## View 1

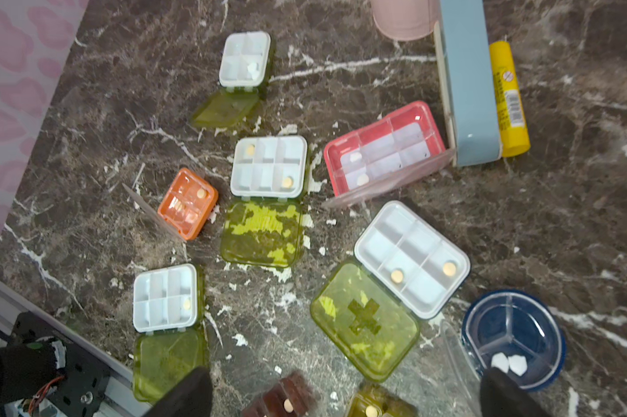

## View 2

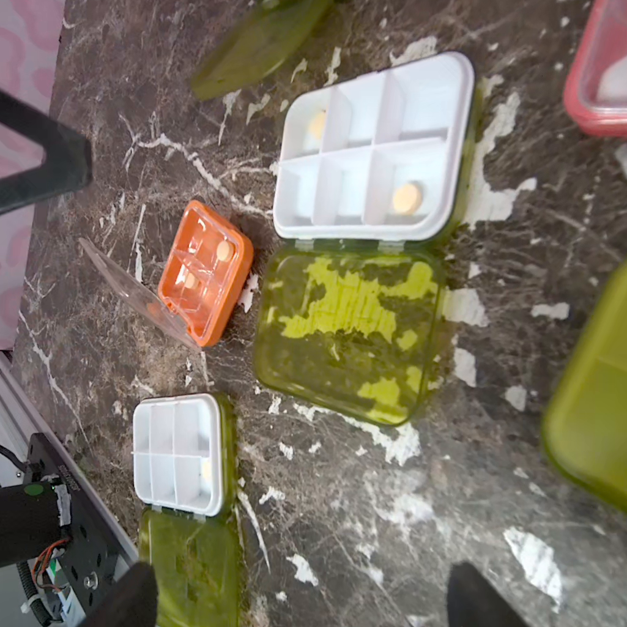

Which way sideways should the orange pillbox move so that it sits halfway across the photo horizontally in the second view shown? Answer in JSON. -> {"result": "right"}
